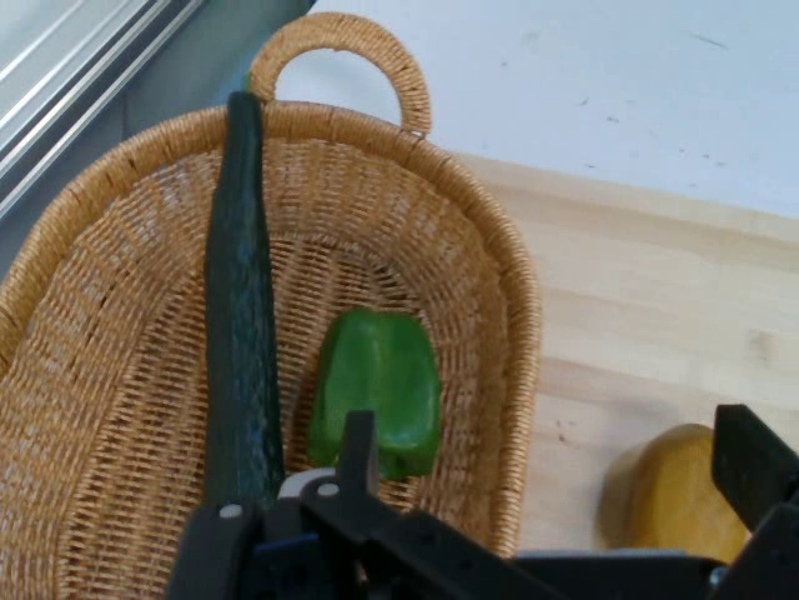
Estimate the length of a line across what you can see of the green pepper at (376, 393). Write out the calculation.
True span ~ 5.8 cm
Edges: (318, 385), (438, 403)
Apparent span = sqrt((438 - 318)**2 + (403 - 385)**2) = 121 px
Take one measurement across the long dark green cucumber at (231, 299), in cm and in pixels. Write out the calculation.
True span ~ 3.3 cm
Edges: (206, 299), (272, 299)
Apparent span = 272 - 206 = 66 px
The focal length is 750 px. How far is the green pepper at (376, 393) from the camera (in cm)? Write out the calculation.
Depth = focal length * true span / apparent span = 750 * 5.8 / 121 = 36.0 cm
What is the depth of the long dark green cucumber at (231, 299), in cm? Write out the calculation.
Depth = focal length * true span / apparent span = 750 * 3.3 / 66 = 37.5 cm
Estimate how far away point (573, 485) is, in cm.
41.3
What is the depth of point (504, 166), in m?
0.518
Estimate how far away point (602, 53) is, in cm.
58.4
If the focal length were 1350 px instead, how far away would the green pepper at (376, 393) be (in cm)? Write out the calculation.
Depth = focal length * true span / apparent span = 1350 * 5.8 / 121 = 64.7 cm
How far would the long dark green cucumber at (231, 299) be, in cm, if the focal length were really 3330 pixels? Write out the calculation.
Depth = focal length * true span / apparent span = 3330 * 3.3 / 66 = 166.5 cm
